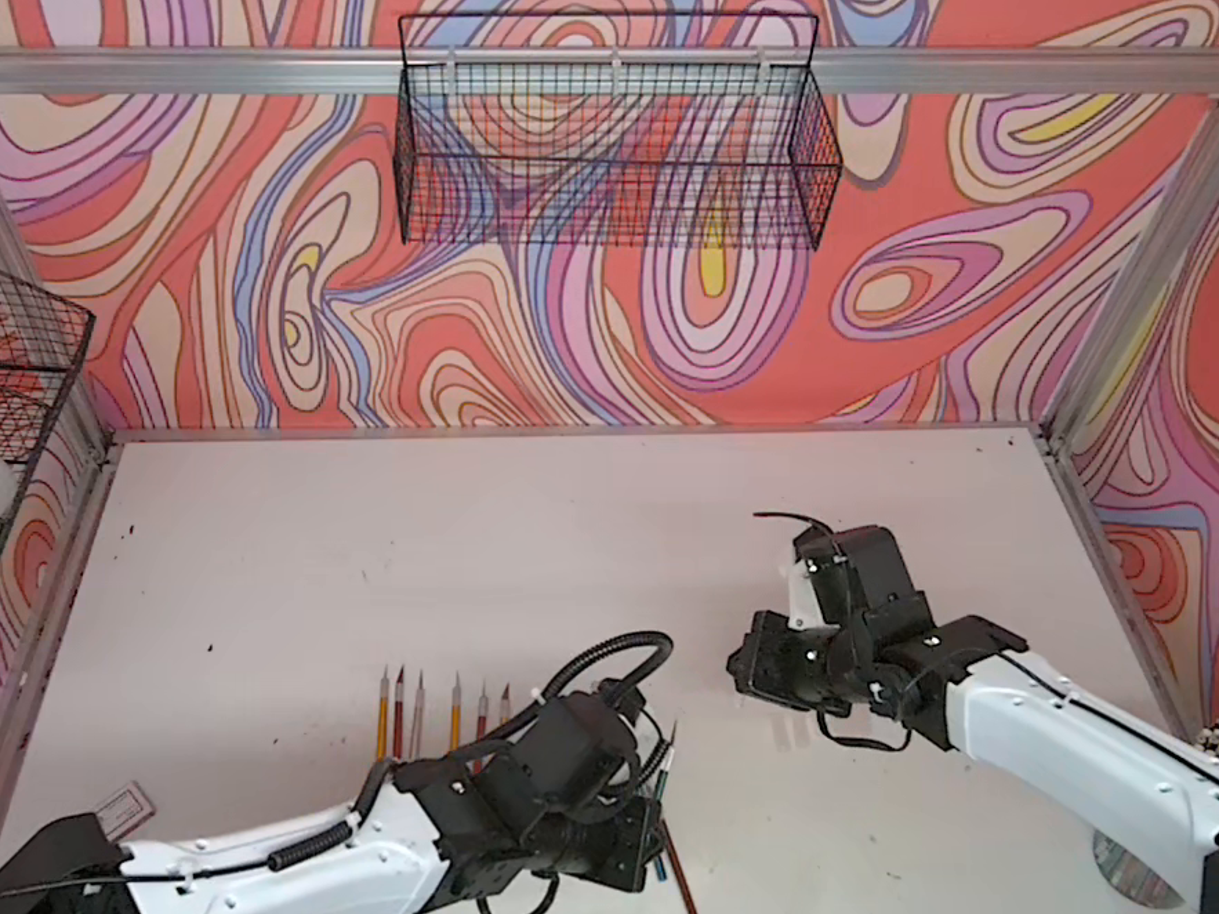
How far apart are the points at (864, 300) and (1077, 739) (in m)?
0.708
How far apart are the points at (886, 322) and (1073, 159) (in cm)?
24.1
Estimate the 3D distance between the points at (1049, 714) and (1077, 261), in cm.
72.9
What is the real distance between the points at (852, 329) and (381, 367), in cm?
54.8
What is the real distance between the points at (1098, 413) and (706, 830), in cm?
72.7
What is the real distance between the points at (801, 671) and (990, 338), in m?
0.626
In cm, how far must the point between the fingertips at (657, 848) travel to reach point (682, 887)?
9.0
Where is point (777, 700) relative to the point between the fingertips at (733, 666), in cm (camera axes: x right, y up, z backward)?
1.6, -1.4, 9.8
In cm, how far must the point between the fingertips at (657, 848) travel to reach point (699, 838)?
10.8
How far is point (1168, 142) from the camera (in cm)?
98.5
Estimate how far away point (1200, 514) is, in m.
1.011
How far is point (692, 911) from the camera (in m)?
0.865
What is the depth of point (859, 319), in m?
1.158
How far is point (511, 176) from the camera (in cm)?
102.7
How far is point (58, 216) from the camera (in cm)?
103.3
